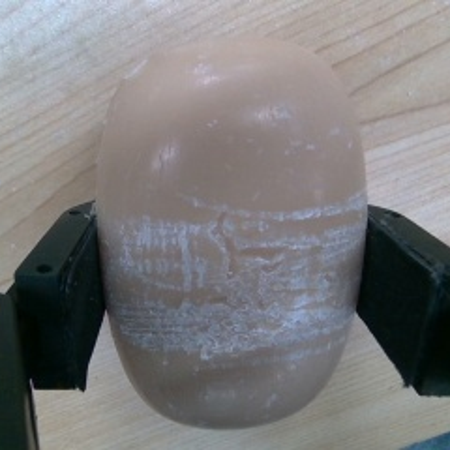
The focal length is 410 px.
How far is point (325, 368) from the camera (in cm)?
8.1
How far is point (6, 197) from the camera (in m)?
0.11
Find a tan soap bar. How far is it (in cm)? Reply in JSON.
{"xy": [233, 195], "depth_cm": 6.4}
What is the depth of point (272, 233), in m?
0.07
